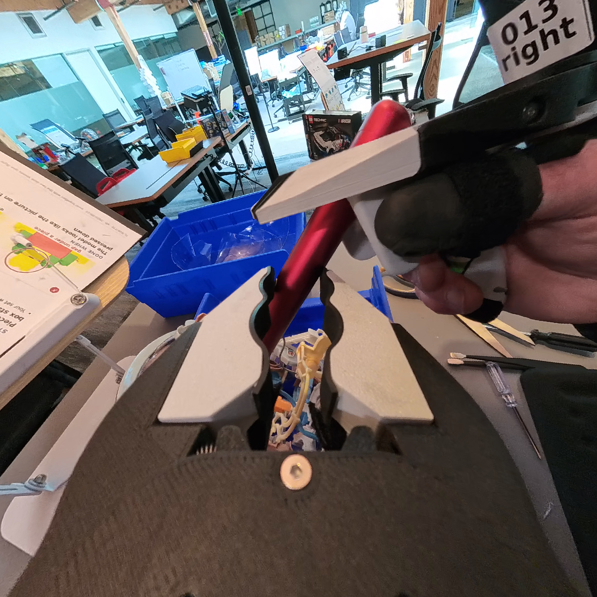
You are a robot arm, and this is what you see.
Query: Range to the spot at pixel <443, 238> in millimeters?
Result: 98 millimeters
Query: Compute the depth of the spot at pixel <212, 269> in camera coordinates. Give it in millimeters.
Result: 365 millimeters
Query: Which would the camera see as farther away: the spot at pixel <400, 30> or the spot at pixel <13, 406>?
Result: the spot at pixel <400, 30>
